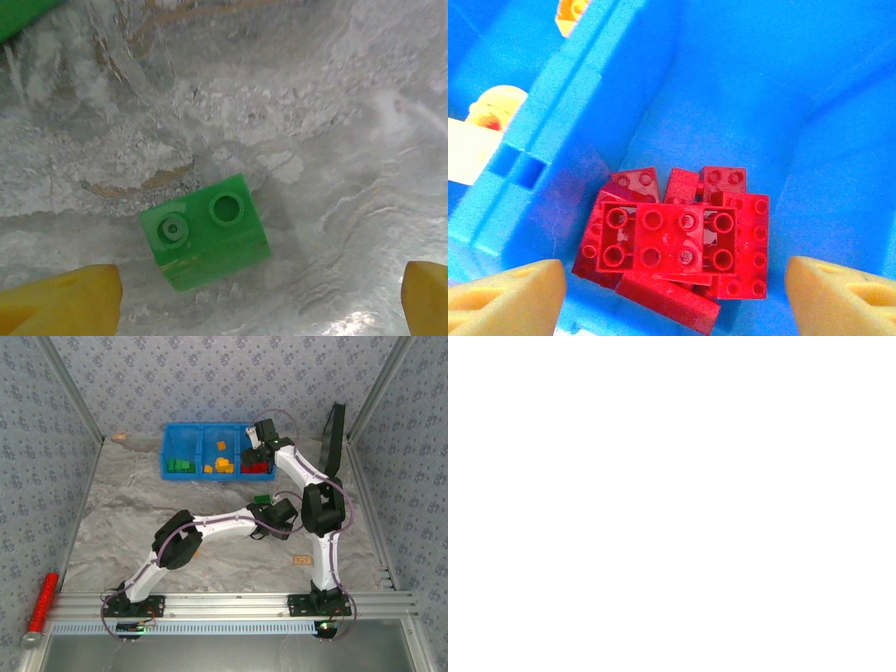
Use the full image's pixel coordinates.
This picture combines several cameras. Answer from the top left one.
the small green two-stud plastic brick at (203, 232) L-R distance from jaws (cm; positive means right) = -1.6
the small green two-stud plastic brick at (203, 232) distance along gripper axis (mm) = 11
